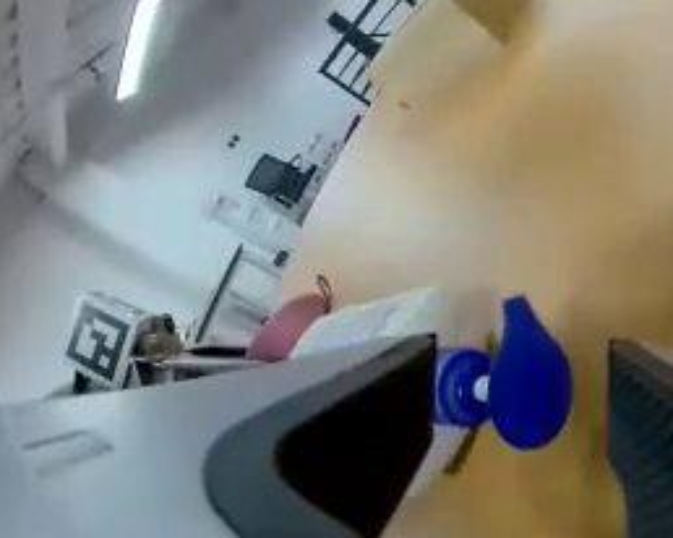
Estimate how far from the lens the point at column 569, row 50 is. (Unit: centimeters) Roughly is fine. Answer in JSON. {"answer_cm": 21}
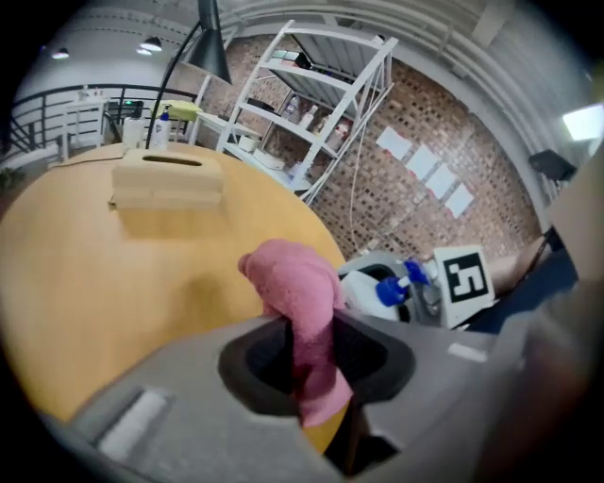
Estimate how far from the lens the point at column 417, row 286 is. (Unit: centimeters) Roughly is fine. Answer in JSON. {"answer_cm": 15}
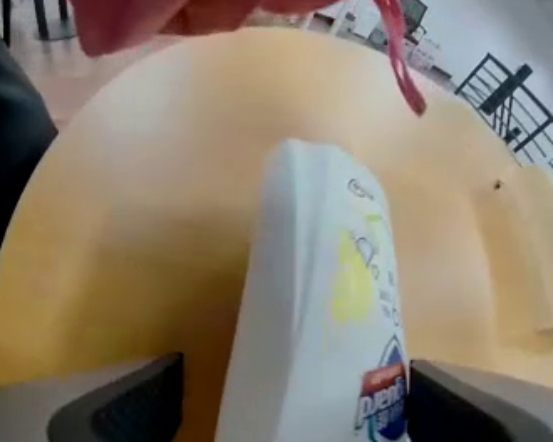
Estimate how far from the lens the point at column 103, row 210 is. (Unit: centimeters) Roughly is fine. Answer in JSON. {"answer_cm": 14}
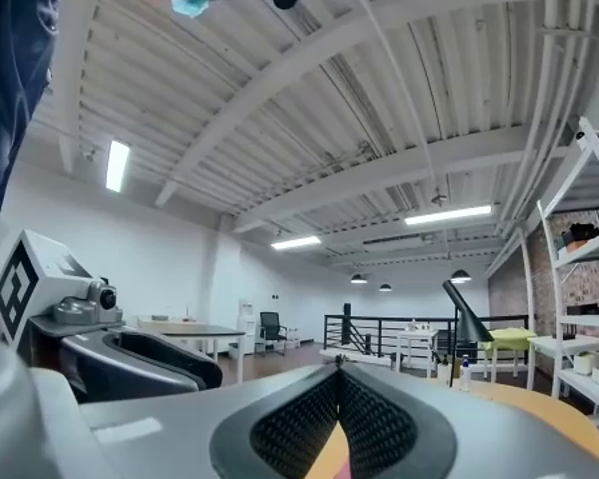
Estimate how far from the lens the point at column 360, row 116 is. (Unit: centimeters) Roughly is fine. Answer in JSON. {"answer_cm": 178}
